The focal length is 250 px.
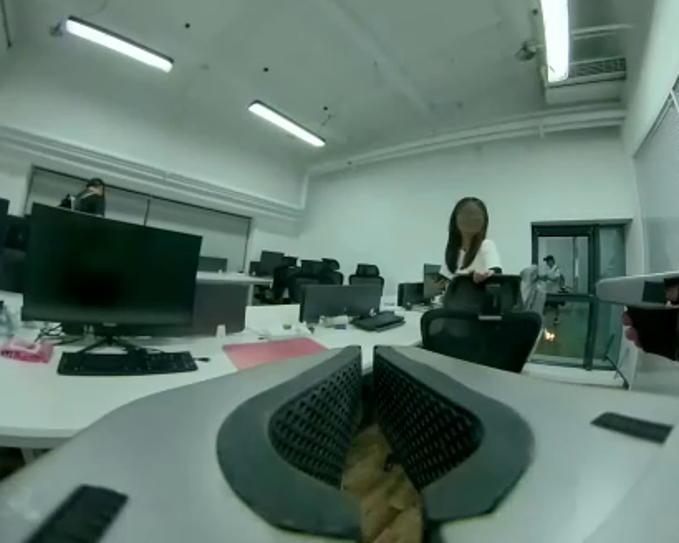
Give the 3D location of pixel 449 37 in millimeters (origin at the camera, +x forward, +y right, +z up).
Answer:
(1673, 1083, 2322)

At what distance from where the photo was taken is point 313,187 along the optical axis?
15.708 feet

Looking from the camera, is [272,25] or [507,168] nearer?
[272,25]

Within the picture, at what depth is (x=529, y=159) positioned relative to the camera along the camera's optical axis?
239.0cm

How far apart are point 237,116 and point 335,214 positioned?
93.98 inches

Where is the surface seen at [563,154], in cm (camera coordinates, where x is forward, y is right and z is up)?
(211.1, 272.2, 131.0)

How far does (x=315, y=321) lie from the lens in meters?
1.599

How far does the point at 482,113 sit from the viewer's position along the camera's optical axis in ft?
8.492

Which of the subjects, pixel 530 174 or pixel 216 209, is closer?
pixel 530 174

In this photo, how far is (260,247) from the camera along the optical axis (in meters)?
4.531

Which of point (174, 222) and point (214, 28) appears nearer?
point (214, 28)

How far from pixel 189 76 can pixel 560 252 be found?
5.353m

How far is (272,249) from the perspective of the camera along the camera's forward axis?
184.55 inches

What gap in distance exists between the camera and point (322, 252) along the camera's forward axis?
456.0 cm

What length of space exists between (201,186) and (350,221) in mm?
2390

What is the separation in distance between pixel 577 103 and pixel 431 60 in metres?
1.786

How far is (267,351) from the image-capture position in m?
1.077

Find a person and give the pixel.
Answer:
[469, 252]
